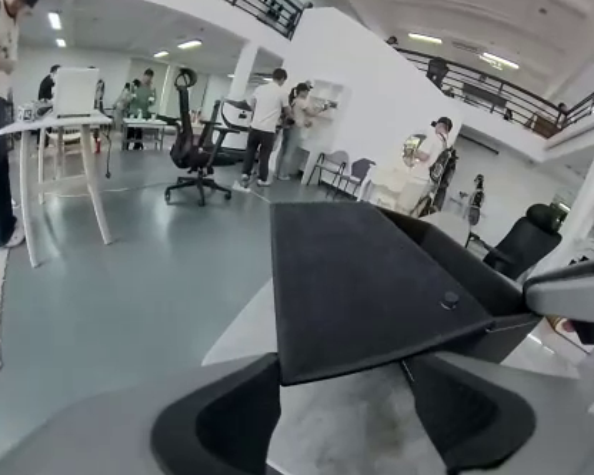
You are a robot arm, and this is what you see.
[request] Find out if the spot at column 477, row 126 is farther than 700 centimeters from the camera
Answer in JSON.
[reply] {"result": false}
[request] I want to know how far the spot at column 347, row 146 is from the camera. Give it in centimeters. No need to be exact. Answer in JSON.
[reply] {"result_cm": 373}
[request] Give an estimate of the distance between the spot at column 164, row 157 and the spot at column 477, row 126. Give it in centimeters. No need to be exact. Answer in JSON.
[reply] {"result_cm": 584}
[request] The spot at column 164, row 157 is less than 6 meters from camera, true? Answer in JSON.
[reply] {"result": true}
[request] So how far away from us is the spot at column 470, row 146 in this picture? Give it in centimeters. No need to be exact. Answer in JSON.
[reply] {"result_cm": 394}
